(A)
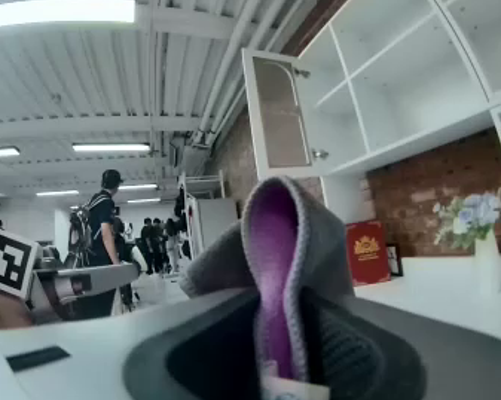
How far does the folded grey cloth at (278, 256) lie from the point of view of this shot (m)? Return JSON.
{"answer_m": 0.10}
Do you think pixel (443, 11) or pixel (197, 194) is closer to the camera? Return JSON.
{"answer": "pixel (443, 11)"}
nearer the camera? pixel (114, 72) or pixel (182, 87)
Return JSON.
{"answer": "pixel (114, 72)"}
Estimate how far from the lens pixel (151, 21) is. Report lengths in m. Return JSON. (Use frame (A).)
{"answer_m": 1.42}
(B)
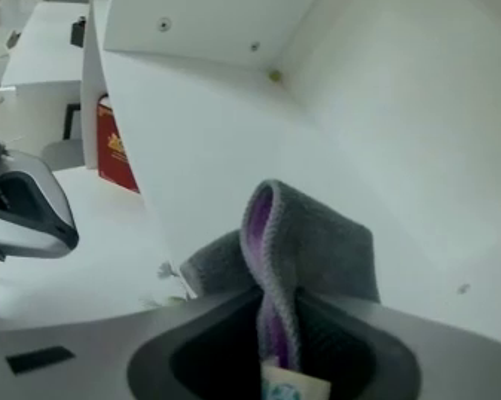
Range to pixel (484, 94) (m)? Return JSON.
{"answer_m": 0.14}
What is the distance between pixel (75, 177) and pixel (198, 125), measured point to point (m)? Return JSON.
{"answer_m": 0.64}
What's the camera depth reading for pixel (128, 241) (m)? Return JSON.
{"answer_m": 0.60}
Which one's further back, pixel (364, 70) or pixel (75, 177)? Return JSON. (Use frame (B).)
{"answer": "pixel (75, 177)"}
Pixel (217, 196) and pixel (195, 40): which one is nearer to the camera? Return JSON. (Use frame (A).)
{"answer": "pixel (195, 40)"}
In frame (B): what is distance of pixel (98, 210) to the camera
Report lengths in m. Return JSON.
{"answer_m": 0.60}
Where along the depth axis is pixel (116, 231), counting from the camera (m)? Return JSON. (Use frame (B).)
{"answer_m": 0.59}
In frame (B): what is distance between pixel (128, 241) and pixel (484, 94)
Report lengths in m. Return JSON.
{"answer_m": 0.76}
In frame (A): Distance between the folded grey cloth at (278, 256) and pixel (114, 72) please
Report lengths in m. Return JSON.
{"answer_m": 2.99}
